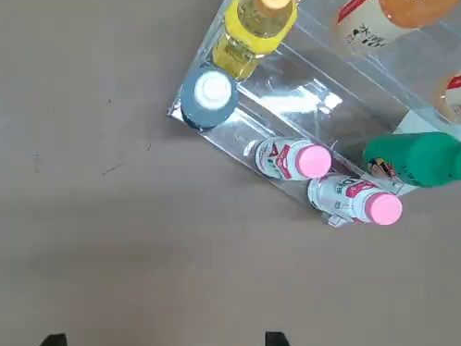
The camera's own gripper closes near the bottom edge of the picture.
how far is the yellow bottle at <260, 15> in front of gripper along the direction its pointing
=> Around 0.174 m to go.
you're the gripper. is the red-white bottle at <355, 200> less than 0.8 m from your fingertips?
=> yep
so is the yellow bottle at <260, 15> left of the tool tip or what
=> nope
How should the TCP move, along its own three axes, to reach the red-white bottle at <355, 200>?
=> Shift 0.227 m right, 0.033 m up and 0.321 m forward.
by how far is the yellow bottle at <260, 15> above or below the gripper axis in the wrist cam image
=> Should be 0.204 m up.
